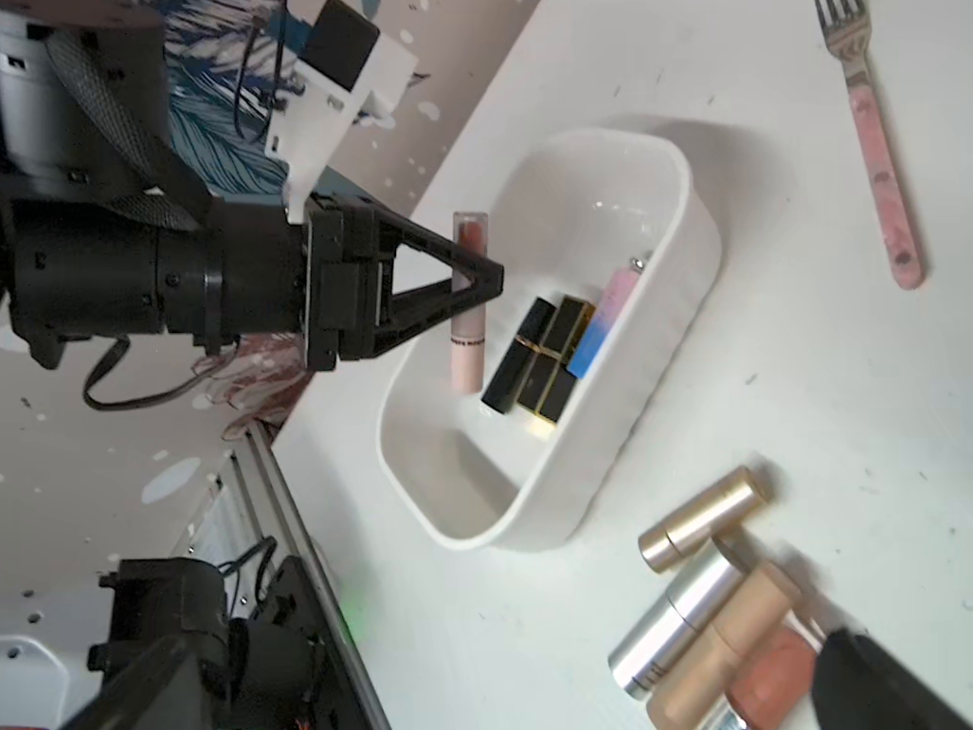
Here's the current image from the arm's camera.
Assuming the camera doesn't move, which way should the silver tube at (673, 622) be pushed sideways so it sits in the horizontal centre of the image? Left
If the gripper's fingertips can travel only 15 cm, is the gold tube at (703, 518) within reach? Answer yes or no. No
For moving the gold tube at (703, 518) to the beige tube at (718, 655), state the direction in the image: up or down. Down
